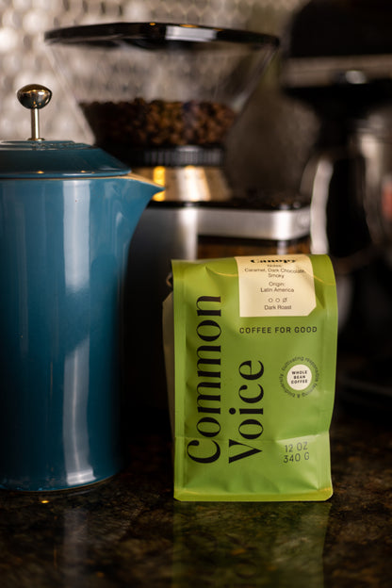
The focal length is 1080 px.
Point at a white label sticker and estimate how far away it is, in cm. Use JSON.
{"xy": [275, 285], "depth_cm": 87.8}
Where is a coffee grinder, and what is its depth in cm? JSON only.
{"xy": [172, 150], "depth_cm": 104.0}
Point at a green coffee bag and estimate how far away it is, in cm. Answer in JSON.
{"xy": [251, 377], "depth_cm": 88.0}
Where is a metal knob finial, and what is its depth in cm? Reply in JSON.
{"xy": [34, 105], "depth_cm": 88.3}
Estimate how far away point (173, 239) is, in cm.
101.5
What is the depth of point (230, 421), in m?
0.883
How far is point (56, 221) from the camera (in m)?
0.854
